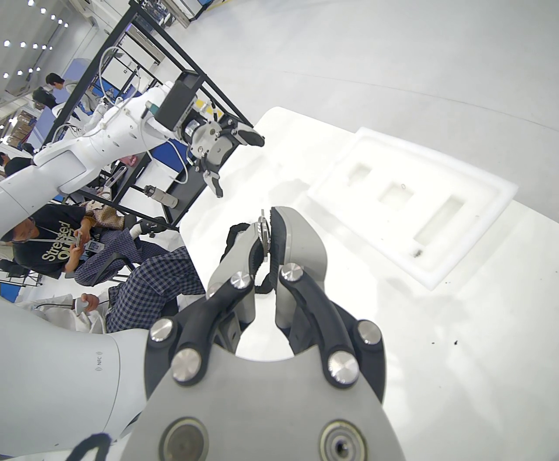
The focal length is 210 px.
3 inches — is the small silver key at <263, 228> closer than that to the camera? Nope.
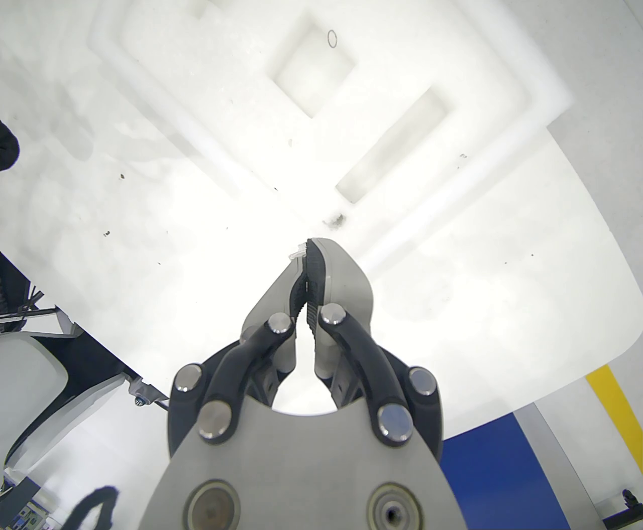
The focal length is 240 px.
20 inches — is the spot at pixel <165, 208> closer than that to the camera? Yep.
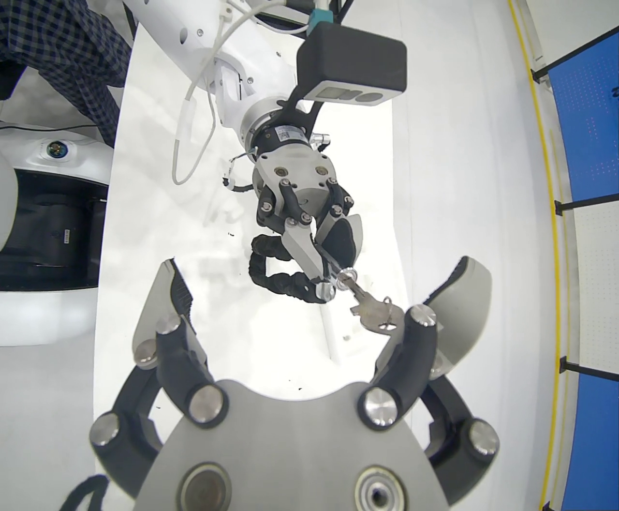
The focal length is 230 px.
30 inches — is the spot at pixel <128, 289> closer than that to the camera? Yep.
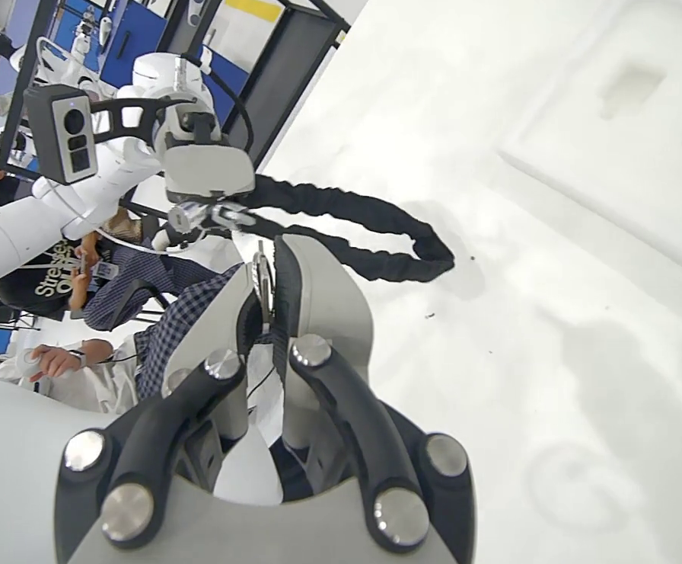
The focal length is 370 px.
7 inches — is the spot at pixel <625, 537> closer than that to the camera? Nope.
